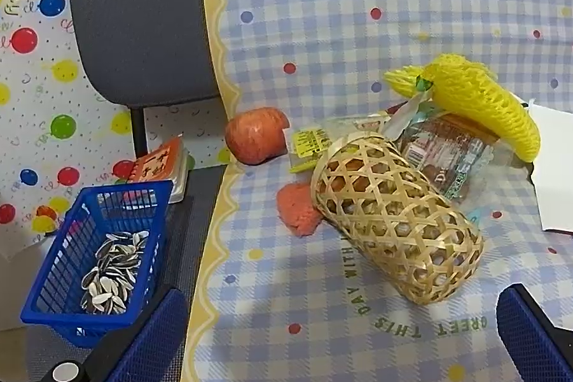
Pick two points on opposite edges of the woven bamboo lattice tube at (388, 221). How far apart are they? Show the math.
Physical size: about 7.2 cm
Edges: (359, 250), (429, 181)
Size in the image = sqrt((429 - 359)^2 + (250 - 181)^2) = 98 px
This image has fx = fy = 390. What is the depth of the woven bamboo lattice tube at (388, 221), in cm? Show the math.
Distance from the camera = focal length * physical size / size in the image = 390 * 7.2 / 98 = 28.7 cm
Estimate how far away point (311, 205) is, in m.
0.359
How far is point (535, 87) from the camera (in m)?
0.535
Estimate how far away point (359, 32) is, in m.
0.459
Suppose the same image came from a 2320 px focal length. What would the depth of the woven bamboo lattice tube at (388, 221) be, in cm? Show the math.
Distance from the camera = focal length * physical size / size in the image = 2320 * 7.2 / 98 = 170.4 cm
